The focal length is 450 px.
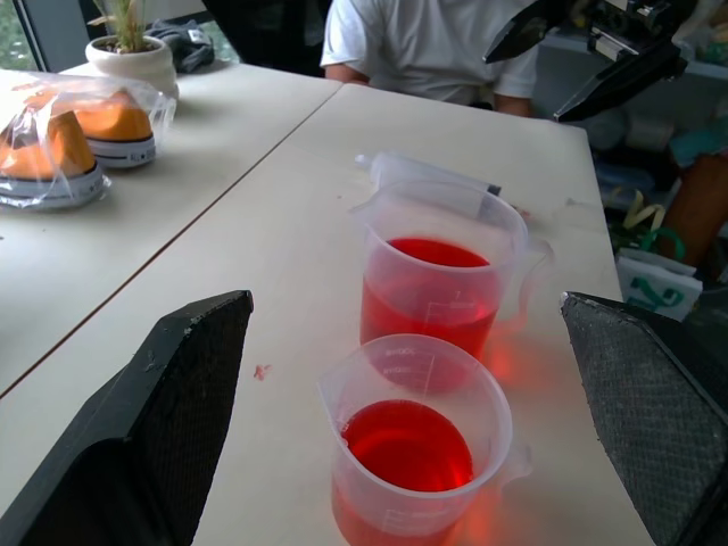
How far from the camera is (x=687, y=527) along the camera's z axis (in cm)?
6.3

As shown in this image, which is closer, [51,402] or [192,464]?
[192,464]

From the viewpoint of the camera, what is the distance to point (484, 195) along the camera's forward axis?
0.266 meters

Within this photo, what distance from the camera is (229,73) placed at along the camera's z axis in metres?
0.730

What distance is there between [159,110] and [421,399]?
42.0 cm

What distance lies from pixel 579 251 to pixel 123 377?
0.417 m

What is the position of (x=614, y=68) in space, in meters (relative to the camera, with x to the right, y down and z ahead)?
(0.170, -0.141, 0.301)

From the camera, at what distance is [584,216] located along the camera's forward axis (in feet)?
1.521

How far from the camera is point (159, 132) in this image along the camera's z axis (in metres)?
0.474

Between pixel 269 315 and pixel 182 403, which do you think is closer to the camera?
pixel 182 403

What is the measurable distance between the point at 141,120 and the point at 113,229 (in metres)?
0.129

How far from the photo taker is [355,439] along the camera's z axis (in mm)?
203

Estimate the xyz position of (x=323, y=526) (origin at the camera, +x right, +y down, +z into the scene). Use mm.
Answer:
(-19, 120, 211)

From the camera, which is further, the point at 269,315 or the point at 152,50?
the point at 152,50

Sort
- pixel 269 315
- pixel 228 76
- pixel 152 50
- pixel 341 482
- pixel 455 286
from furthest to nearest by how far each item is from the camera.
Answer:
1. pixel 228 76
2. pixel 152 50
3. pixel 269 315
4. pixel 455 286
5. pixel 341 482

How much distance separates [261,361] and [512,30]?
0.300 m

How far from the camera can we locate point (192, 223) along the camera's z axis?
0.400 metres

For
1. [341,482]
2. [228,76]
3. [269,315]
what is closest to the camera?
[341,482]

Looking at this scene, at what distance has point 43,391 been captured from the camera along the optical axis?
251mm

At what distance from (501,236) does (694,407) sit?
8.10 inches

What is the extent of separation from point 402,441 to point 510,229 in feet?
0.435

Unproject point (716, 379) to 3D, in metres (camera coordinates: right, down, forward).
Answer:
(0.050, 0.015, 0.063)

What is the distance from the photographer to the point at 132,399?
0.060 metres
